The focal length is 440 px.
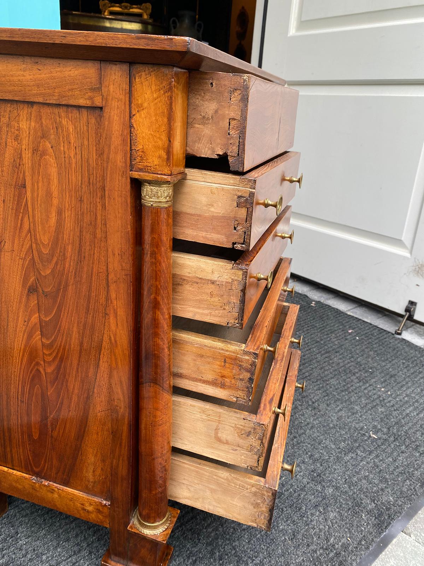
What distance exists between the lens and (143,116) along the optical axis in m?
0.46

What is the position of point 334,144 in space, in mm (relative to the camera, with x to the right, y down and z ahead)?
(445, -503, 1589)

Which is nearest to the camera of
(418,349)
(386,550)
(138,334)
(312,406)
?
(138,334)

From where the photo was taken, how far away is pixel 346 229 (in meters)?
1.63

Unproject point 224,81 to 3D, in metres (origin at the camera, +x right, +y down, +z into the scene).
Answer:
(0.01, -0.22, 0.48)

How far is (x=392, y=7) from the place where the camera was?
4.38ft

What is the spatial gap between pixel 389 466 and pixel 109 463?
0.62 meters

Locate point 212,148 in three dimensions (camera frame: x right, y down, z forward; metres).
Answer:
(0.00, -0.16, 0.51)

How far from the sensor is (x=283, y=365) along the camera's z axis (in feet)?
2.86

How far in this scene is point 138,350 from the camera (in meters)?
0.57

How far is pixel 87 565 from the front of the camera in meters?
0.68

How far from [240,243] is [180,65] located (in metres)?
0.21

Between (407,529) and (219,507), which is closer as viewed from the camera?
(219,507)

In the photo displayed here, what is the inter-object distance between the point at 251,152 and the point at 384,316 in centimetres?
124

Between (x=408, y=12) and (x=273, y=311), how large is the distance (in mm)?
1124

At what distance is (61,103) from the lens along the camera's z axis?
48 centimetres

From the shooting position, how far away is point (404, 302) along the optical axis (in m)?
1.50

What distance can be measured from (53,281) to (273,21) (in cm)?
156

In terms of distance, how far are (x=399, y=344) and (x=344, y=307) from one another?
0.90ft

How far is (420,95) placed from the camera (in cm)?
134

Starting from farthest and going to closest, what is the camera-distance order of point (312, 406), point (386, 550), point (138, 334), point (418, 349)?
point (418, 349)
point (312, 406)
point (386, 550)
point (138, 334)

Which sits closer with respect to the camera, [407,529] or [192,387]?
[192,387]

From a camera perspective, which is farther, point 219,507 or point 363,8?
point 363,8
